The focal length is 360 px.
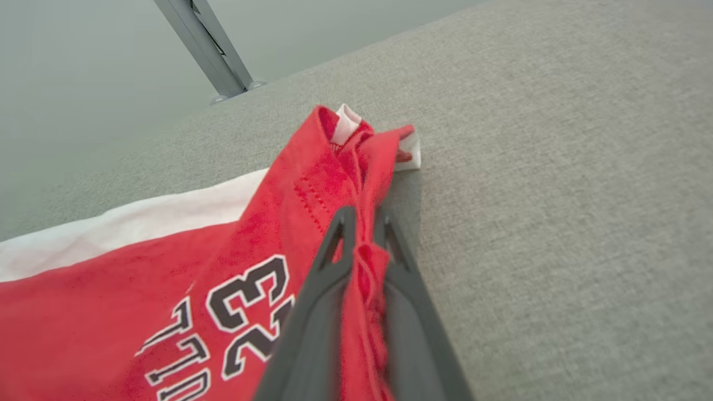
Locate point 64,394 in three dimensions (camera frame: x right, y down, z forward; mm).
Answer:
(-109, 73, 132)

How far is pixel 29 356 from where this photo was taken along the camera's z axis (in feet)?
0.48

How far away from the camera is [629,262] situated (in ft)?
0.38

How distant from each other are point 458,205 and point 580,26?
0.16 meters

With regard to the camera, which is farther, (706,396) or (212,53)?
(212,53)

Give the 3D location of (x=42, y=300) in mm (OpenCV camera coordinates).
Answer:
(-144, 46, 164)

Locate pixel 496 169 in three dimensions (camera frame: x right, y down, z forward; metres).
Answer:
(0.063, -0.014, 0.158)

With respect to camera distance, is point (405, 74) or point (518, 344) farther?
point (405, 74)

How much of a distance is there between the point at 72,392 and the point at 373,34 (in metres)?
0.55

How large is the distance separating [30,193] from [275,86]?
0.23m

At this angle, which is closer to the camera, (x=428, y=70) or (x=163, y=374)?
(x=163, y=374)

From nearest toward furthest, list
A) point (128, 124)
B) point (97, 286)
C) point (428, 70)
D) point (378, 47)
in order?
point (97, 286)
point (428, 70)
point (378, 47)
point (128, 124)

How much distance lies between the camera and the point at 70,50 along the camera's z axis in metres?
0.52

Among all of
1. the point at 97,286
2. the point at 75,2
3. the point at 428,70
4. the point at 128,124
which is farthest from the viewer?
the point at 128,124

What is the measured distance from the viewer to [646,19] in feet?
0.66

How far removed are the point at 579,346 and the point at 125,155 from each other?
32.3cm

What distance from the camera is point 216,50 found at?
0.55m

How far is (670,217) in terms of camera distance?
0.12m

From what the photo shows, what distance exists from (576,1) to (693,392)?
24.9 cm

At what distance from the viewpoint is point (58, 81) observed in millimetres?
545

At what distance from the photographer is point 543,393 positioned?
0.333 ft

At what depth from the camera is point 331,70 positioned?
0.28 meters

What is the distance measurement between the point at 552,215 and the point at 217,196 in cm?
15.1
